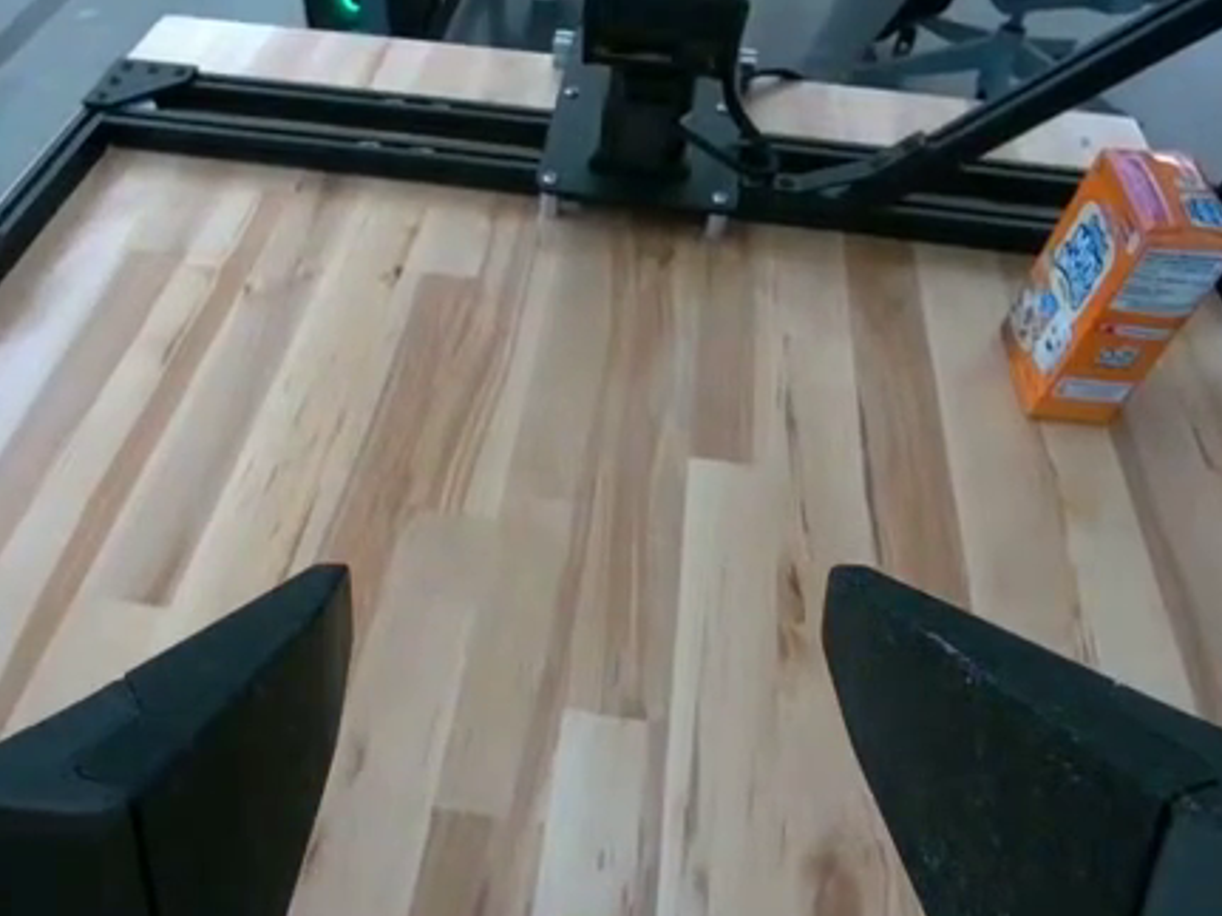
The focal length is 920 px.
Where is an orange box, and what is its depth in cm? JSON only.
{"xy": [1144, 245], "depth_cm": 40.3}
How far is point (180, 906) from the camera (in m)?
0.065
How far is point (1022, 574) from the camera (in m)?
0.428
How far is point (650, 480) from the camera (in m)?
0.458
